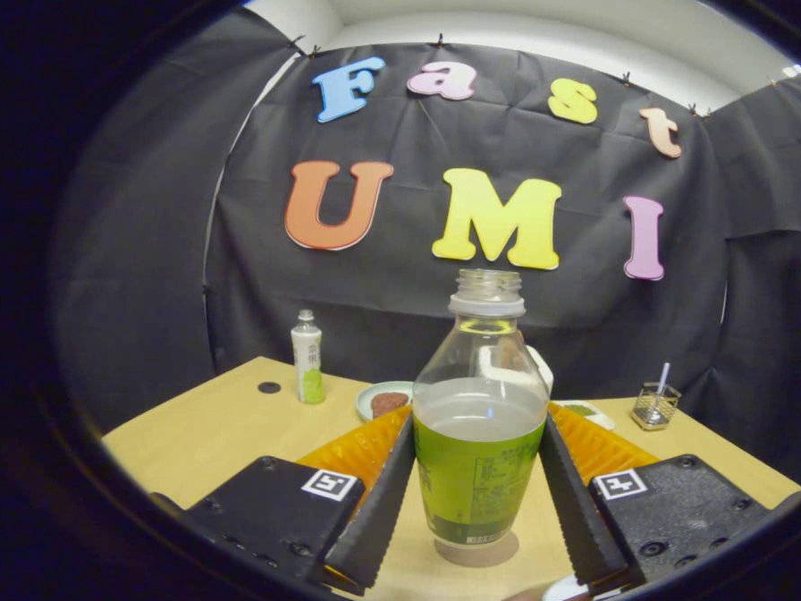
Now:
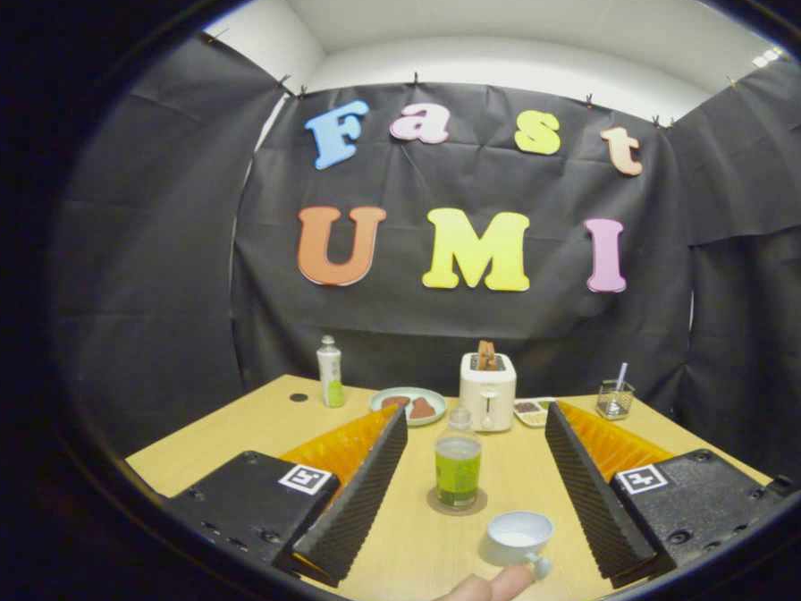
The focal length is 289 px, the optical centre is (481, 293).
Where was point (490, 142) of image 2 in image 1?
[520, 104]
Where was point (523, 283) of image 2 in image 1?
[551, 261]
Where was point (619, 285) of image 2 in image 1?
[657, 273]
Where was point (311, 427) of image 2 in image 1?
[284, 426]
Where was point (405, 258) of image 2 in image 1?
[413, 222]
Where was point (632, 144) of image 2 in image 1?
[671, 126]
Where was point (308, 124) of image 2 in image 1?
[316, 79]
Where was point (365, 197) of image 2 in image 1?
[371, 151]
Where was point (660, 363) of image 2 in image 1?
[688, 365]
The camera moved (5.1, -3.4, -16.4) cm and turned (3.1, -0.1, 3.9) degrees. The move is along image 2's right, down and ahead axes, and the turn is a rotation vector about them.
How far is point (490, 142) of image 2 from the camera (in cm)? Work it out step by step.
Same point in image 1: (520, 104)
Lens distortion: too large to triangulate
Depth ≈ 95.6 cm
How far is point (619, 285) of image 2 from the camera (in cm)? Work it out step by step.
Same point in image 1: (657, 273)
Lens distortion: too large to triangulate
Depth ≈ 96.5 cm
